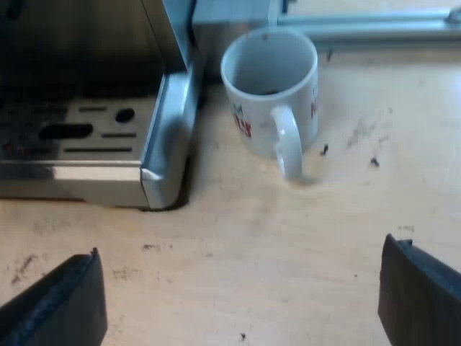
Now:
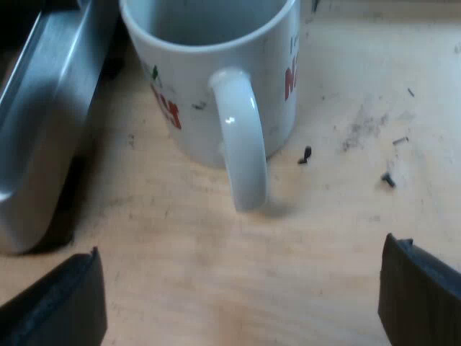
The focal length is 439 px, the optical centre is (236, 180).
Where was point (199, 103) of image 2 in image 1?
[263, 121]
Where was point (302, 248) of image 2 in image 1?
[323, 202]
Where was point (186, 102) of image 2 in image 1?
[256, 123]
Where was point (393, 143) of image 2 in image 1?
[379, 141]
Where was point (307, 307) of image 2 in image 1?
[326, 233]
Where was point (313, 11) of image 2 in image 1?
[328, 61]
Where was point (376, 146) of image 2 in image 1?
[368, 143]
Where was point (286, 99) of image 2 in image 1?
[312, 118]
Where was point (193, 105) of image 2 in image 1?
[260, 125]
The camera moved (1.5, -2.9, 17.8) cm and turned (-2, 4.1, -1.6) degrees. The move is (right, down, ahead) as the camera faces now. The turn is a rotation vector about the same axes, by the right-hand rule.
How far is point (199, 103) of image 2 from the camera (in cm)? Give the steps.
In image 1: (263, 121)
Lens distortion: small
Corrected for the turn = (263, 121) rotated by (2, -4.1, 1.6) degrees = (233, 106)
Parallax in x = 233 - 199 = 34 px
Pixels from centre = 233 - 236 = -3 px
Depth = (focal length × move right - pixels from centre × move ahead) / parallax = (439 × 1.5 - (-3) × 17.8) / 34 = (658.5 - (-53.4)) / 34 = 711.9 / 34 = 20.9 cm
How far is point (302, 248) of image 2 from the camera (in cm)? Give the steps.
In image 1: (323, 202)
Lens distortion: small
Corrected for the turn = (323, 202) rotated by (2, -4.1, 1.6) degrees = (290, 188)
Parallax in y = 188 - 248 = -60 px
Pixels from centre = 188 - 180 = 8 px
Depth = (focal length × move down - pixels from centre × move ahead) / parallax = (439 × (-2.9) - 8 × 17.8) / (-60) = (-1273.1 - 142.4) / (-60) = -1415.5 / (-60) = 23.6 cm
